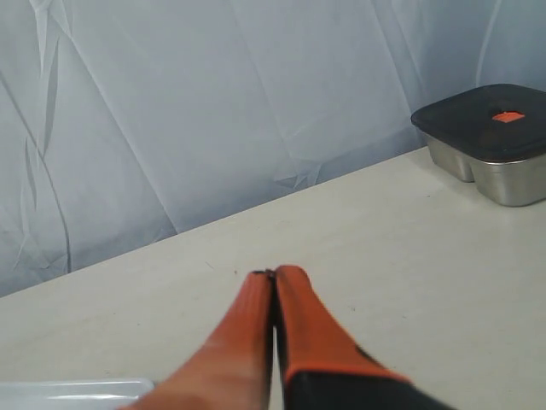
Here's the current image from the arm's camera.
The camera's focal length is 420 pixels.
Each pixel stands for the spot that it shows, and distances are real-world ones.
**What's the as-the-crow-flies distance from the spot at pixel [426, 245] to the spot at pixel [35, 118]?**
64.3 cm

**Is the spot at pixel [97, 314] more distant from the camera than 100 cm?**
no

**Between the spot at pixel [97, 314] and the spot at pixel [360, 226], how far is it?**
37.1 cm

**From this vantage point, how far off is the spot at pixel [35, 118]?**
71.1 cm

**Is it more than 82 cm from the camera to the spot at pixel [470, 322]?**
no

**How much further from the camera does the spot at pixel [217, 134] appear to be than the spot at pixel [360, 226]?**
18.6 cm

**Could you estimate how far the spot at pixel [426, 245] is from the camera?**
46.9 cm

**Next, the distance between the spot at pixel [470, 322] and the spot at pixel [96, 97].**
63.2 cm

